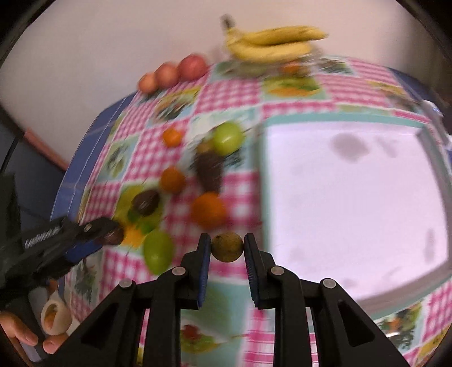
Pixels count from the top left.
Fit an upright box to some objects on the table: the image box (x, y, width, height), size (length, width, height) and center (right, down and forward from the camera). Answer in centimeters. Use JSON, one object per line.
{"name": "orange fruit", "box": [191, 192, 36, 38], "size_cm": [3.5, 3.2, 3.0], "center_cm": [-1.5, 3.3, 18.0]}
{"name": "green apple", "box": [212, 121, 33, 35], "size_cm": [4.2, 3.1, 3.2], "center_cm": [0.4, -5.4, 21.8]}
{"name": "orange fruit", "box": [160, 166, 26, 28], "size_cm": [3.1, 2.7, 2.7], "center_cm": [-6.6, -0.1, 21.7]}

